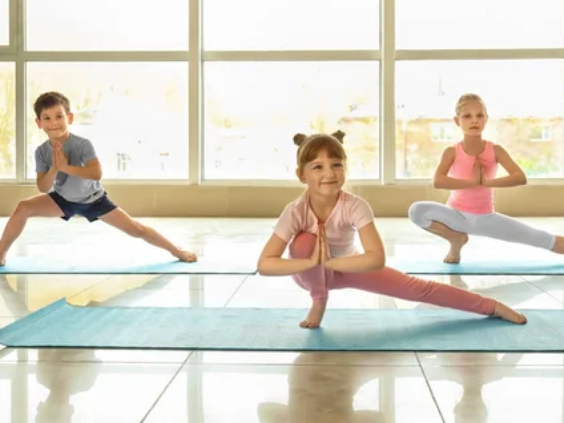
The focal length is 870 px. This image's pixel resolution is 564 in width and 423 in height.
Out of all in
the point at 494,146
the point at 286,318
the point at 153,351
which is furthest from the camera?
the point at 494,146

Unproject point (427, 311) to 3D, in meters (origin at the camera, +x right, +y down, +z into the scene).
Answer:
(0.44, 0.30, 2.61)

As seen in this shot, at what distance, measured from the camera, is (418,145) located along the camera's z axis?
24.0 feet

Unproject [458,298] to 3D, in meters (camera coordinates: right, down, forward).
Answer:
(0.49, 0.24, 2.42)

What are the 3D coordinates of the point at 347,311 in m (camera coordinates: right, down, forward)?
(0.20, 0.30, 2.62)

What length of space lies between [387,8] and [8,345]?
563cm

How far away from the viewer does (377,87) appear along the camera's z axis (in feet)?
24.1

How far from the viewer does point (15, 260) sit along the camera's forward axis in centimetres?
403

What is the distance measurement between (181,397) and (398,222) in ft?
15.9

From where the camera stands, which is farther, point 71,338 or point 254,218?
point 254,218

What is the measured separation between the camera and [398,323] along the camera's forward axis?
95.1 inches

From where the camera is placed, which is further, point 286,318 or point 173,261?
point 173,261

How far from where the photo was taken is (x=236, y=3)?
7440mm

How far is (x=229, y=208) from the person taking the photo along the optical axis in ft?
24.0

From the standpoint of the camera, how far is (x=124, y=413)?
1602 mm

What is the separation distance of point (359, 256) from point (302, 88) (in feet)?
17.5

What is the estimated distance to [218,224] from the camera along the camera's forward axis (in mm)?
6467

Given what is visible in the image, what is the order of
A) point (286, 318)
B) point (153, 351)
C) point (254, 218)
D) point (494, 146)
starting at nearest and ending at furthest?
point (153, 351) < point (286, 318) < point (494, 146) < point (254, 218)

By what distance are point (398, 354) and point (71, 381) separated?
2.45ft

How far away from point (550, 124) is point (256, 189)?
2.53 m

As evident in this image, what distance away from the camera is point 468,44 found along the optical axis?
7.28 metres

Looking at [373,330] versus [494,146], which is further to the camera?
[494,146]

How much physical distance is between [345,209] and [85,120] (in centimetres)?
566
